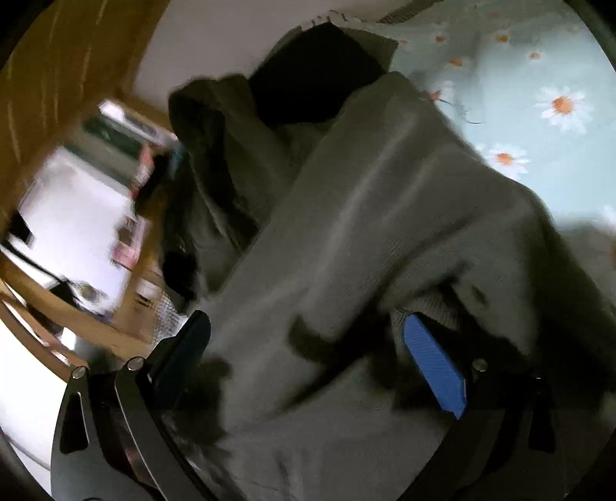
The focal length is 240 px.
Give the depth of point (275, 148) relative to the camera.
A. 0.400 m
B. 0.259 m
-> B
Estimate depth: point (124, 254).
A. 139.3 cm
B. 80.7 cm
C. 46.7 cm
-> A
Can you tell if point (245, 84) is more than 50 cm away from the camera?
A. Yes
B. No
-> B
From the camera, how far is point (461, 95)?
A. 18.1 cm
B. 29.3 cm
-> A
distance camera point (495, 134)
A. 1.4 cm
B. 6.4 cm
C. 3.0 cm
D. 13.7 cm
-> D
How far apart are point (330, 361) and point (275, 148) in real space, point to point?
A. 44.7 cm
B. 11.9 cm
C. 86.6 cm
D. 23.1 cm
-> D
